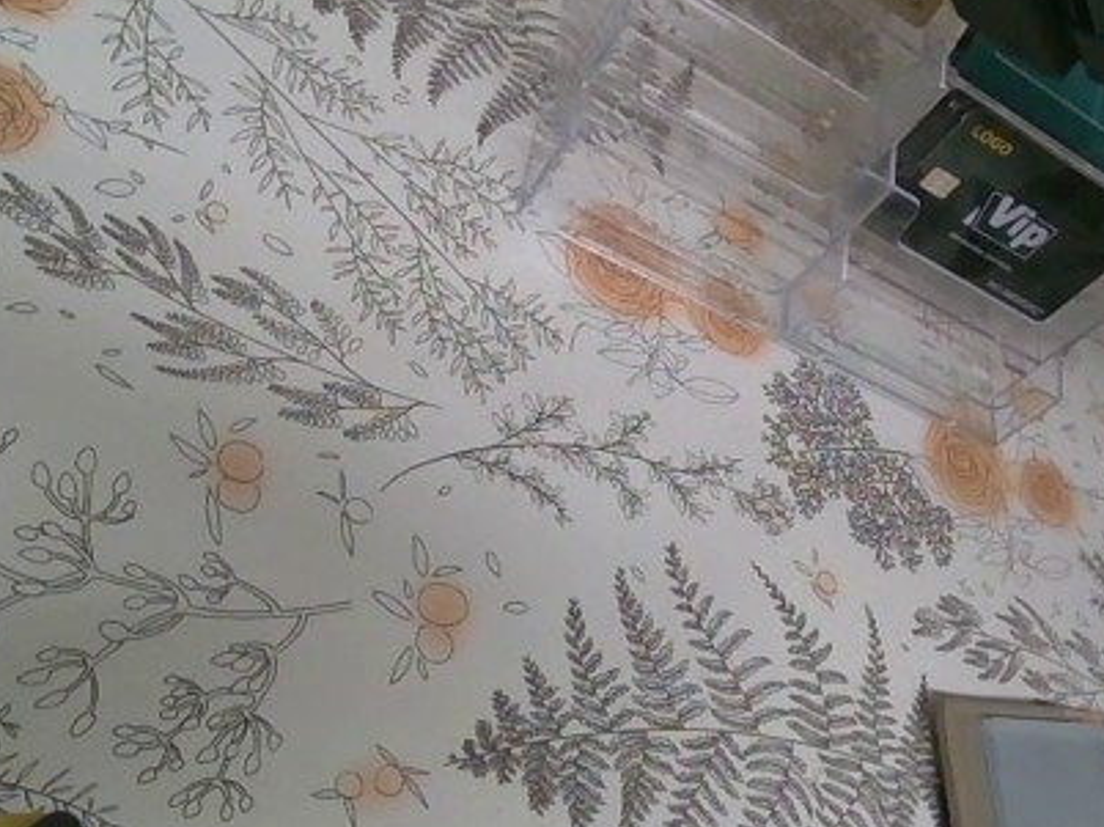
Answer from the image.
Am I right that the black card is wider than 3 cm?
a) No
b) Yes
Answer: b) Yes
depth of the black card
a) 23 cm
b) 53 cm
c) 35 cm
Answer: c) 35 cm
